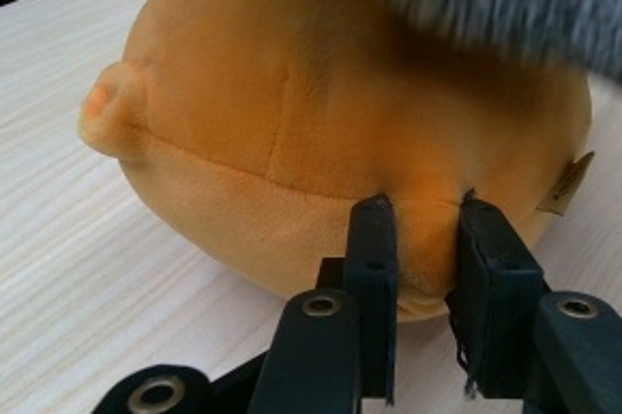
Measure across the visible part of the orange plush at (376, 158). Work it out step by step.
Physical size ≈ 11.4 cm
Endpoints: (127, 45), (539, 232)
Apparent size = √((539 - 127)² + (232 - 45)²) = 452 px
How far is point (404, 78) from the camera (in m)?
0.093
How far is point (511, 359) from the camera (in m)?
0.078
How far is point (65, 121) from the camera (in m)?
0.244
